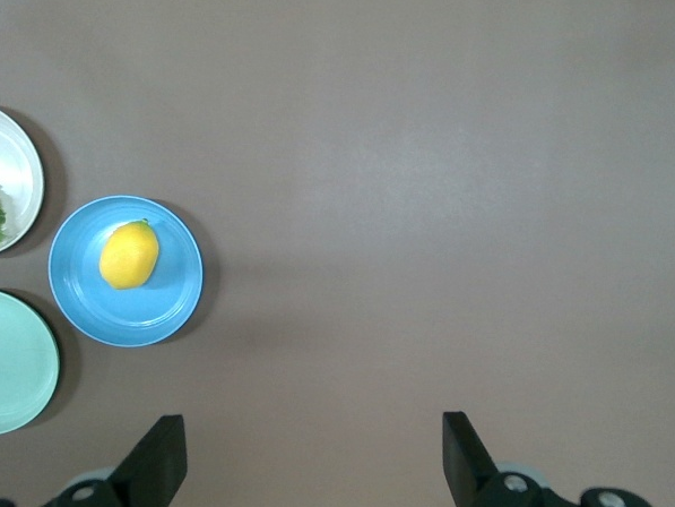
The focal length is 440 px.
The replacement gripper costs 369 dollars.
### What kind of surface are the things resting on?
A plain greyish-brown flat surface

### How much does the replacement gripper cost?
The replacement gripper costs 369 dollars.

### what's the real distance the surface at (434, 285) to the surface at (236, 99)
About 36.4 cm apart.

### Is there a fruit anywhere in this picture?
Yes, there is a yellow lemon.

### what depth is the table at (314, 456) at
Depth: 61.7 cm.

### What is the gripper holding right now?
Nothing

